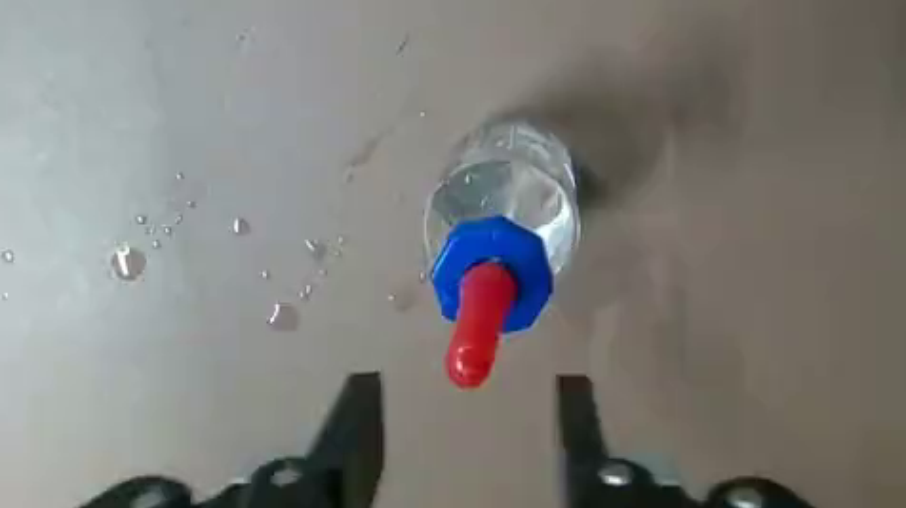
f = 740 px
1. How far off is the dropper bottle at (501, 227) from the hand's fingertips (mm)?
70
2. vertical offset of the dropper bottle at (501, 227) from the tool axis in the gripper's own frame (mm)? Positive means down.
-25
